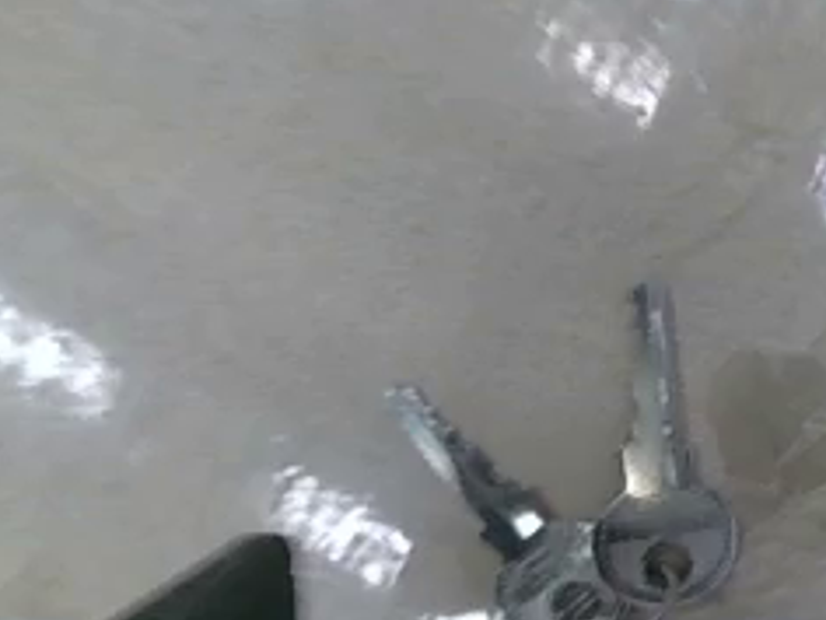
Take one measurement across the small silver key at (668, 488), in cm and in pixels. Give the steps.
Real size ≈ 4.2 cm
Edges: (668, 299), (668, 604)
Size in the image = 604 - 299 = 305 px
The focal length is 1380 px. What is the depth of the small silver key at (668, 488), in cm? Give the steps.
Depth = focal length * real size / size in the image = 1380 * 4.2 / 305 = 19.0 cm
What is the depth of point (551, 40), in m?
0.183
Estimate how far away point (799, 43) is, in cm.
18.1
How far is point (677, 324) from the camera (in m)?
0.188
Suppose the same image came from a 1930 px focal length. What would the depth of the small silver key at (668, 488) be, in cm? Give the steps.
Depth = focal length * real size / size in the image = 1930 * 4.2 / 305 = 26.6 cm
